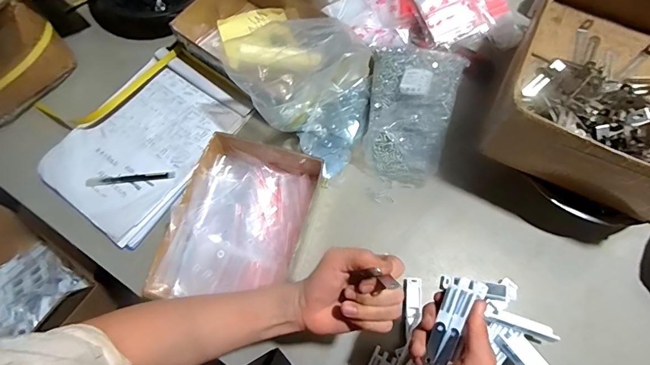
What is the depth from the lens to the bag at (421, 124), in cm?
60.1
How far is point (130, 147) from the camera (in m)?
0.624
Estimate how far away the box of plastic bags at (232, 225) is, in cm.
55.6
